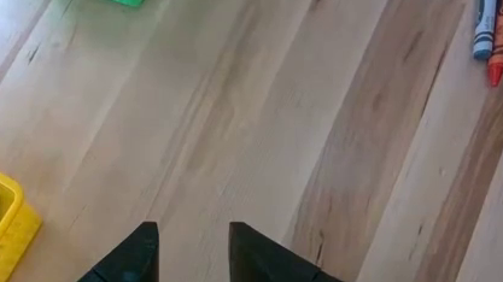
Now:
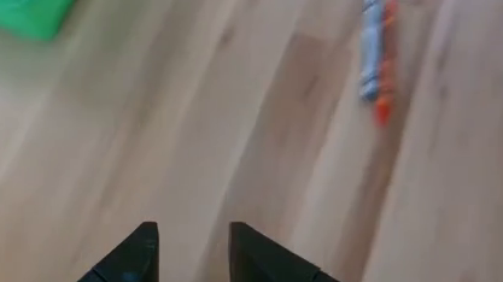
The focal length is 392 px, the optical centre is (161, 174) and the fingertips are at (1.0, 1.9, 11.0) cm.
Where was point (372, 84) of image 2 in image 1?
[486, 42]
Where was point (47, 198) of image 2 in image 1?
[137, 159]
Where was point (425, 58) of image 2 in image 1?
out of view
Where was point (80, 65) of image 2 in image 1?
[169, 29]
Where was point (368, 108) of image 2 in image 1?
[480, 67]
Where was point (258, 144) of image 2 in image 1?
[354, 106]
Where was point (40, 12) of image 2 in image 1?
out of view
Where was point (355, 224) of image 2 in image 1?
[459, 194]
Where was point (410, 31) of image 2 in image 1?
out of view
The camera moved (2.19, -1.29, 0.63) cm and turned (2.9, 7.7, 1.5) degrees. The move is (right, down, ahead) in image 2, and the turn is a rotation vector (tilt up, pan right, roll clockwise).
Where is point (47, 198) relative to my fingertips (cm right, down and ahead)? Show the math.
Match in image 1: (137, 159)
Lens distortion: small
Without the rotation = (137, 159) rotated by (-2.9, -7.7, -1.5) degrees = (83, 180)
Disparity in x = 83 − 47 = 36 px
Pixels from centre = 83 − 161 = -78 px
Depth = (focal length × move right − pixels from centre × move ahead) ÷ disparity = (392 × 2.19 − (-78) × 0.63) ÷ 36 = (858.48 − (-49.14)) ÷ 36 = 907.62 ÷ 36 = 25.2 cm
Right of the camera = (x − centre x) × depth ÷ focal length = (47 − 161) × 25.2 ÷ 392 = -7.3 cm
Down from the camera = (y − centre y) × depth ÷ focal length = (198 − 174) × 25.2 ÷ 392 = 1.5 cm
From the fingertips = (right, down, depth) − fingertips = (-7.3, 1.5, 25.2) − (1.0, 1.9, 11.0) = (-8.3, -0.4, 14.2) cm
Between the fingers? no
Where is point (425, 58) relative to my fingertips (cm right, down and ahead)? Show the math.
Match in image 1: out of view, so can't triangulate
Depth by eye ≈ 25.8 cm
Right of the camera ≈ 17.6 cm
Down from the camera ≈ -7.8 cm
From the fingertips = (right, down, depth) − fingertips = (17.6, -7.8, 25.8) − (1.0, 1.9, 11.0) = (16.6, -9.7, 14.8) cm
Between the fingers? no
